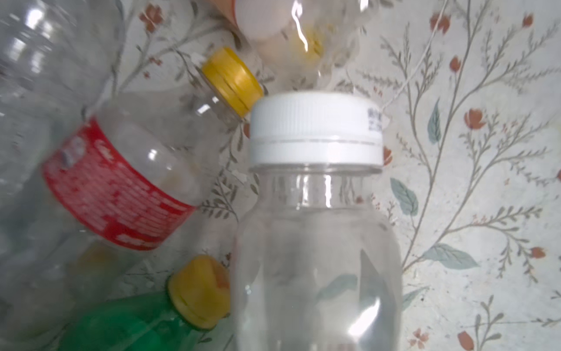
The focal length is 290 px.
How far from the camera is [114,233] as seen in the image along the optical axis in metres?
0.13

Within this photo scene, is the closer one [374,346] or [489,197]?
[374,346]

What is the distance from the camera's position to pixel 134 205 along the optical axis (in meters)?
0.13

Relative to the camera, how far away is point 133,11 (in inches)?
8.11

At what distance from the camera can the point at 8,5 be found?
150 millimetres

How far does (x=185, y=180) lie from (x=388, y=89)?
12.2 cm

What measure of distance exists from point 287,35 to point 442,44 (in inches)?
3.96

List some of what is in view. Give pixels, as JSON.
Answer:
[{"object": "clear white-capped plastic bottle", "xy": [315, 278]}]

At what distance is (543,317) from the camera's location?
141mm

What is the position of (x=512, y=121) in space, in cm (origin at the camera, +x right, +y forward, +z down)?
(13.3, 15.6, -2.9)

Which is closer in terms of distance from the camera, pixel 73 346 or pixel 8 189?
pixel 73 346

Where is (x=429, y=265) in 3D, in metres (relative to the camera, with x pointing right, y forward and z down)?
(0.085, 0.155, 0.048)

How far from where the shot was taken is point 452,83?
0.541 ft

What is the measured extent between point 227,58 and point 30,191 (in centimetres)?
10.0

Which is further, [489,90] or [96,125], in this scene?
[489,90]

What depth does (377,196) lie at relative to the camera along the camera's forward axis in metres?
0.17

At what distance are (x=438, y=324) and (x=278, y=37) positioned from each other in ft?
0.53

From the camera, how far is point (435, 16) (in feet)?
0.56
